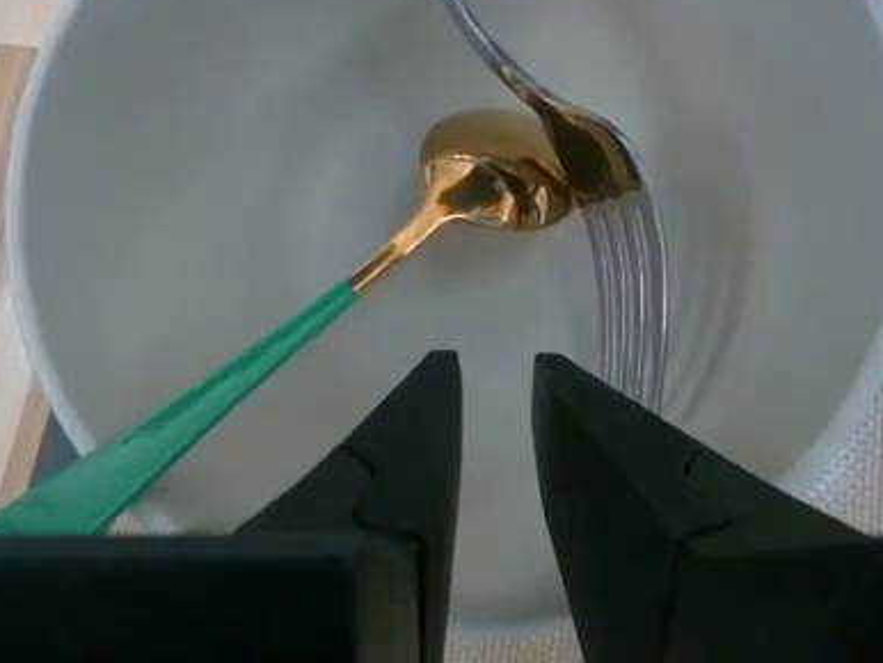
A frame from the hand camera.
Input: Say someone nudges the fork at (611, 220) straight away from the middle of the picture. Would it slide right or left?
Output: Right
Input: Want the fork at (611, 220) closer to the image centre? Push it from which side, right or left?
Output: Right
